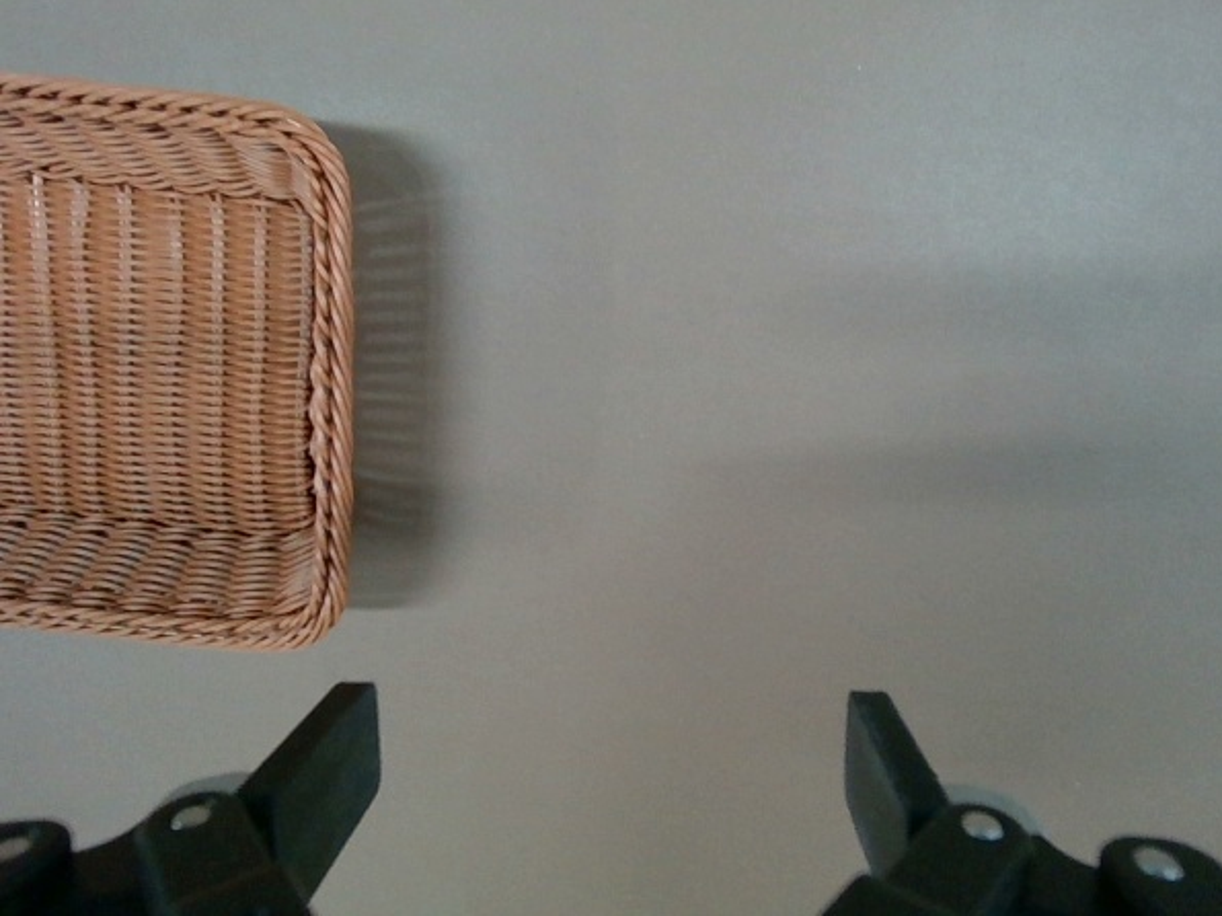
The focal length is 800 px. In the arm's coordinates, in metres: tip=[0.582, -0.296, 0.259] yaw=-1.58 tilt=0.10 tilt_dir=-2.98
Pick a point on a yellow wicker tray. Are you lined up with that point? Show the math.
Yellow wicker tray: pixel (175, 226)
Where the gripper would land: (635, 459)
Offset right in the image ≈ -0.221 m
Offset up in the image ≈ 0.125 m
Image right, in the arm's axes = (cos(yaw), sin(yaw)) = (cos(-1.58), sin(-1.58)) = (-0.009, -1.000)
Image up, in the arm's axes = (-sin(yaw), cos(yaw)) = (1.000, -0.009)
Move = offset right × image right + offset up × image up = -0.221 × (-0.009, -1.000) + 0.125 × (1.000, -0.009) = (0.127, 0.220) m
Goal = tip + move = (0.582, -0.296) + (0.127, 0.220) = (0.709, -0.076) m
Length of the move = √(0.127² + 0.220²) = 0.254 m
Lined up (within 0.02 m)? 0.254 ≥ 0.02, so no
